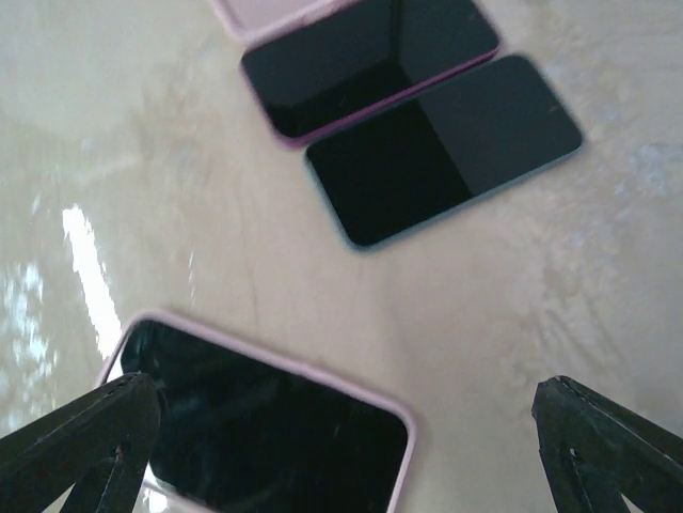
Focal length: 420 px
(1) Estimate the distance between the camera and pixel <252, 324>.
Solution: 21.7 cm.
(2) How far is pixel <259, 161> from me, looking through this camera?
Solution: 23.9 cm.
(3) Estimate the distance between the camera and pixel <521, 110>.
Solution: 23.4 cm.
(4) Looking at this photo, what's the depth of pixel <232, 89>?
Solution: 25.1 cm.
(5) In this picture, how far from the camera is pixel <392, 218>?
Solution: 22.1 cm.
(6) Quick check: how far is pixel <259, 161> from pixel <232, 89>?
Solution: 5.2 cm.
